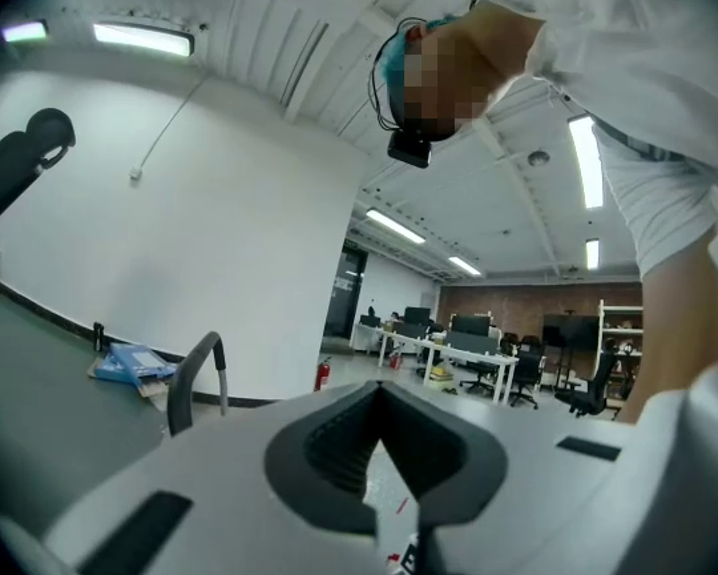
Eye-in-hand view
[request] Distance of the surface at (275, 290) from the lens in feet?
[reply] About 5.3 feet.
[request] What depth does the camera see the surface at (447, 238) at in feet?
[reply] About 12.2 feet.
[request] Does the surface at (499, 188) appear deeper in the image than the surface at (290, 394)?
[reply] Yes.
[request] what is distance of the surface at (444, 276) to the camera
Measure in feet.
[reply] About 16.7 feet.
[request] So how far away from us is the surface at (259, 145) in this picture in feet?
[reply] About 4.8 feet.
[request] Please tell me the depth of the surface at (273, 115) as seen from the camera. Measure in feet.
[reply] About 4.9 feet.
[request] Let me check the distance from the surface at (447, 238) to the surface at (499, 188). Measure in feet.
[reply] About 5.8 feet.
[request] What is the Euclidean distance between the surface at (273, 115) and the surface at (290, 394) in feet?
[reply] About 8.4 feet.
